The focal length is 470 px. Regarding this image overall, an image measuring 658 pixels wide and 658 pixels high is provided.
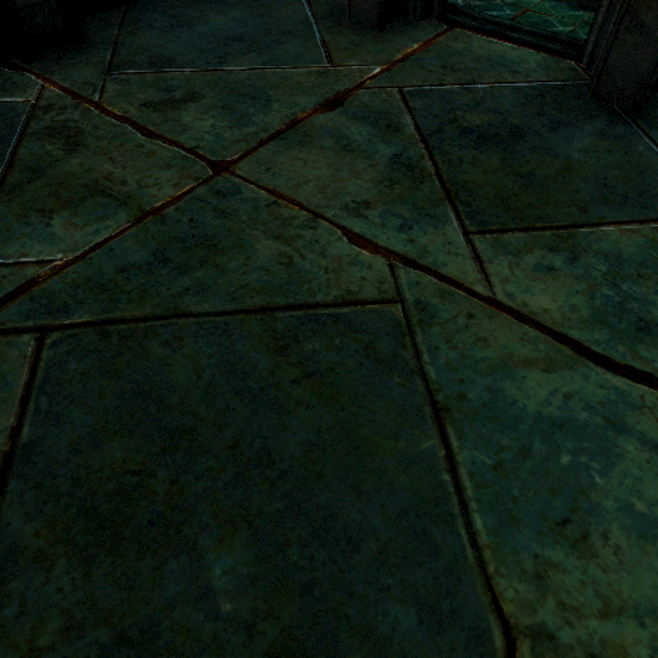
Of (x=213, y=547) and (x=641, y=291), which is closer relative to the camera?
(x=213, y=547)

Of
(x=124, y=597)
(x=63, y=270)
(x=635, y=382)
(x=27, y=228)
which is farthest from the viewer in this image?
(x=27, y=228)

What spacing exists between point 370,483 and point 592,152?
3859 millimetres

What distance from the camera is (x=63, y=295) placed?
3387 millimetres

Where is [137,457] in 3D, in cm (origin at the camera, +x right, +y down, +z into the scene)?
(-102, 70, 257)

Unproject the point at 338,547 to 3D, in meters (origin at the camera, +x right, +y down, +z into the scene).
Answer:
(0.05, 1.07, 2.20)

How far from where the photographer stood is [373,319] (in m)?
3.14

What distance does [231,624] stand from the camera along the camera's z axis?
2.01 metres

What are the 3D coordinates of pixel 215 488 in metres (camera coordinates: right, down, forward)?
(-0.59, 0.84, 2.43)

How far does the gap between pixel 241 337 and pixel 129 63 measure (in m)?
4.23

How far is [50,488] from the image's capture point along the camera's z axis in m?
2.48

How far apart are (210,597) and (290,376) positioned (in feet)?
4.11

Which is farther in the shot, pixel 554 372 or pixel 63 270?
pixel 63 270

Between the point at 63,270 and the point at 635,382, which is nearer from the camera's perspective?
the point at 635,382

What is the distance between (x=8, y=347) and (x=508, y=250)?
11.4ft

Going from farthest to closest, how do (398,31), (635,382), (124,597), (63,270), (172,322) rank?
(398,31)
(63,270)
(172,322)
(635,382)
(124,597)

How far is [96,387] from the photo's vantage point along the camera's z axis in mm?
2884

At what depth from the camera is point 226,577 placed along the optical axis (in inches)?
84.4

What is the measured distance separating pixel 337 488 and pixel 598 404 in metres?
1.63

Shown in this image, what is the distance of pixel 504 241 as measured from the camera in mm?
3602

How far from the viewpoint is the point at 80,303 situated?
10.9ft

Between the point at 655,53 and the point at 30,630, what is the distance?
20.8 feet

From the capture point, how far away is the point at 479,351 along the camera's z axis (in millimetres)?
2932
